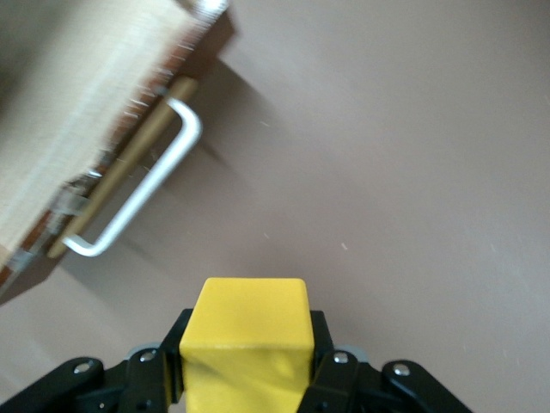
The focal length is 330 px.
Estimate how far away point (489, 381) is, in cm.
45.9
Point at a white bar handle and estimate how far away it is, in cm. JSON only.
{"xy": [187, 137], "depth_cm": 28.2}
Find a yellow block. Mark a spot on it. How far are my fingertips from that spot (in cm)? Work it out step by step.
Where the fingertips would meet: at (255, 329), depth ≈ 16.4 cm
Yellow block: at (247, 343), depth ≈ 12.0 cm
Ahead = object depth − fingertip depth = 12.0 − 16.4 = -4.4 cm
Right of the fingertips ≈ 0.0 cm
Down from the fingertips ≈ -1.1 cm
Distance = √(ahead² + right² + down²) = √((-4.4)² + 0.0² + (-1.1)²) = 4.5 cm
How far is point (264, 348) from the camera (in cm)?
11.9
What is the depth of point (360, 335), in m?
0.46
